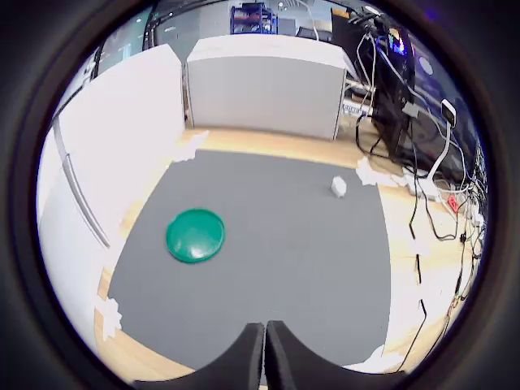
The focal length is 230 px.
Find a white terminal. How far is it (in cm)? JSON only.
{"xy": [339, 187], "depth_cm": 34.9}
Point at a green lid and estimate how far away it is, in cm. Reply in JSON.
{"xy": [195, 236], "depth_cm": 29.8}
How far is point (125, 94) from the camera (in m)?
0.242
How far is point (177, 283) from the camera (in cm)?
25.1
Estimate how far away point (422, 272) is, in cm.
24.4
